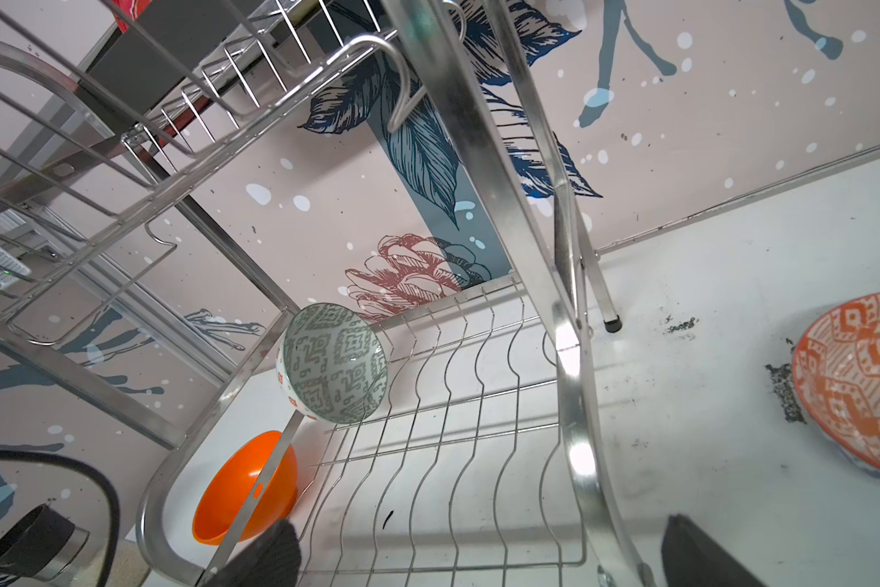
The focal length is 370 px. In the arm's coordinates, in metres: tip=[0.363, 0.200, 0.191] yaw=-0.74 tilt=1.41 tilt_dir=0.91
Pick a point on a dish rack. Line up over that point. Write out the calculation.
Dish rack: at (469, 428)
Spot straight below the gripper: below the image
Offset right in the image ≈ -0.093 m
Offset up in the image ≈ 0.189 m
Image right, in the arm's axes = (cos(yaw), sin(yaw)) = (cos(-0.74), sin(-0.74)) = (0.738, -0.674)
Image up, in the arm's axes = (-sin(yaw), cos(yaw)) = (0.674, 0.738)
Move = offset right × image right + offset up × image up = -0.093 × (0.738, -0.674) + 0.189 × (0.674, 0.738) = (0.059, 0.202) m
Goal = tip + move = (0.363, 0.200) + (0.059, 0.202) = (0.422, 0.402) m
Distance to move = √(0.059² + 0.202²) = 0.210 m
Lined up before the move (within 0.02 m)? 0.210 ≥ 0.02, so no
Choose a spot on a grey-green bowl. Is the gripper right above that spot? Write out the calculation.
Grey-green bowl: at (333, 365)
Spot straight below the gripper: below the image
Offset right in the image ≈ -0.224 m
Offset up in the image ≈ 0.259 m
Image right, in the arm's axes = (cos(yaw), sin(yaw)) = (cos(-0.74), sin(-0.74)) = (0.738, -0.674)
Image up, in the arm's axes = (-sin(yaw), cos(yaw)) = (0.674, 0.738)
Move = offset right × image right + offset up × image up = -0.224 × (0.738, -0.674) + 0.259 × (0.674, 0.738) = (0.009, 0.342) m
Goal = tip + move = (0.363, 0.200) + (0.009, 0.342) = (0.372, 0.542) m
Distance to move = √(0.009² + 0.342²) = 0.342 m
Lined up (within 0.02 m)? 0.342 ≥ 0.02, so no
